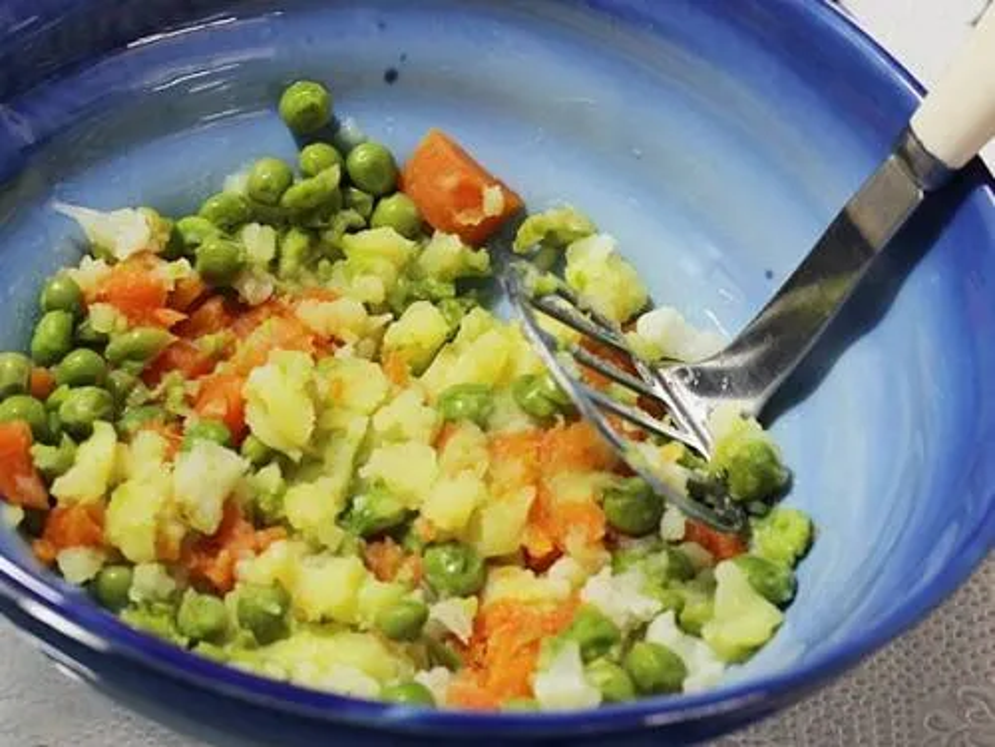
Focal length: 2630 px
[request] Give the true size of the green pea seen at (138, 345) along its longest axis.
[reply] 1.2cm.
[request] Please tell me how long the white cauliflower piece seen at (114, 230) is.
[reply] 1.9cm.
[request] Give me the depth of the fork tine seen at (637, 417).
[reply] 41.6cm.
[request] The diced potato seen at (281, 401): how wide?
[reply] 1.1cm.
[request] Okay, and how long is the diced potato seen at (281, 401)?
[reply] 1.6cm.
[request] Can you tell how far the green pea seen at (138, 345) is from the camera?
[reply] 43.2cm.
